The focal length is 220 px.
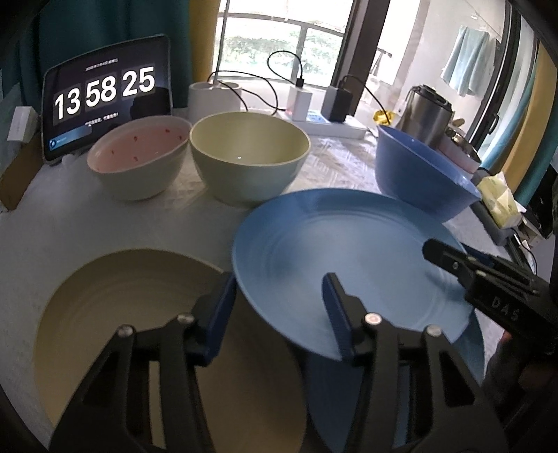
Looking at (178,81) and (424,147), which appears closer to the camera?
(424,147)

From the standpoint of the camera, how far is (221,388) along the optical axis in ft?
0.34

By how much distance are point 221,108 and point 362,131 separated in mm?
278

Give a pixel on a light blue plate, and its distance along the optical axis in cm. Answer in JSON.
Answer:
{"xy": [335, 254], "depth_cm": 17.8}

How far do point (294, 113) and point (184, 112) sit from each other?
0.21m

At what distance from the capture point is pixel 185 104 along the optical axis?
34.1cm

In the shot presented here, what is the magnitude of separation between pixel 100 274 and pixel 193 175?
154 millimetres

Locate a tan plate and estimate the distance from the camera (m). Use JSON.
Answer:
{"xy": [139, 293], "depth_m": 0.129}

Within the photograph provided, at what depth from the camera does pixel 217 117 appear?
0.21 meters

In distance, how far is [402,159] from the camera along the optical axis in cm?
18.0

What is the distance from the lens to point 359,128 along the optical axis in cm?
38.0

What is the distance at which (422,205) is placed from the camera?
18.7cm

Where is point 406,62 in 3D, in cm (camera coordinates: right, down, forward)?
(130.4, -164.3, 138.4)

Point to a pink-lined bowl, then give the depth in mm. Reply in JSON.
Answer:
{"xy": [136, 160], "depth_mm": 219}

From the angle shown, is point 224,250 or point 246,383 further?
point 224,250

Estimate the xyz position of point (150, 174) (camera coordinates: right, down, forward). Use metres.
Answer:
(-0.110, -0.044, 0.158)

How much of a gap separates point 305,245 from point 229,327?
9.1 cm

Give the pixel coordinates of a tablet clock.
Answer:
(105, 94)

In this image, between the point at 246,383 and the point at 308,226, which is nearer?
the point at 246,383

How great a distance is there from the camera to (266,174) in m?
0.16

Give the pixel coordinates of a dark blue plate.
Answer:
(471, 348)

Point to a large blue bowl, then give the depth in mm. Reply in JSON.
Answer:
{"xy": [419, 174], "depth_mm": 172}

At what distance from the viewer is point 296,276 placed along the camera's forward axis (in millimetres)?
156
